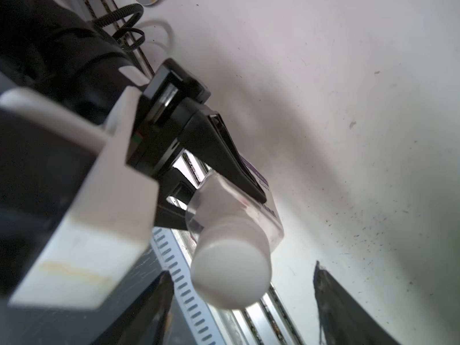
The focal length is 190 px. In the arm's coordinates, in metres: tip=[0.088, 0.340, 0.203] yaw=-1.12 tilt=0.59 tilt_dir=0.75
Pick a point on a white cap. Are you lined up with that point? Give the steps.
White cap: at (231, 259)
Where the gripper would land: (245, 280)
Error right in the image: about -0.004 m
Error up in the image: about 0.012 m
Image right, in the arm's axes = (cos(yaw), sin(yaw)) = (cos(-1.12), sin(-1.12)) = (0.436, -0.900)
Image up, in the arm's axes = (-sin(yaw), cos(yaw)) = (0.900, 0.436)
Move = error right * image right + error up * image up = -0.004 * (0.436, -0.900) + 0.012 * (0.900, 0.436) = (0.009, 0.009) m
Goal = tip + move = (0.088, 0.340) + (0.009, 0.009) = (0.097, 0.349) m
Distance to move = sqrt(0.009^2 + 0.009^2) = 0.013 m
Lined up (within 0.02 m)? 0.013 < 0.02, so yes
